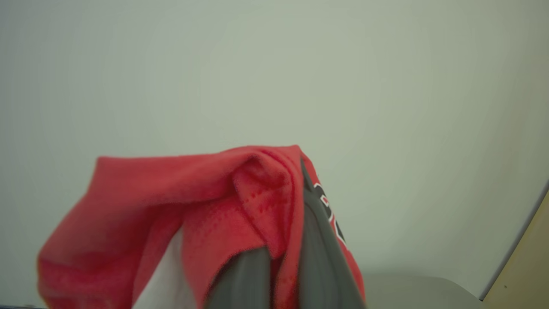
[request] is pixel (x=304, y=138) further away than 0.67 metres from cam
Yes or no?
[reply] no
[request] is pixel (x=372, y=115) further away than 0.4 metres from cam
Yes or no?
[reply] yes
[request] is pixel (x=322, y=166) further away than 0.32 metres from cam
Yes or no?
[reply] yes
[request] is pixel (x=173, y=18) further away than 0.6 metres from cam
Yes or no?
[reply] no
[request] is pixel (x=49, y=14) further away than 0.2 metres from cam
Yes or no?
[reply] yes
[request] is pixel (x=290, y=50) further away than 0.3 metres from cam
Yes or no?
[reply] yes
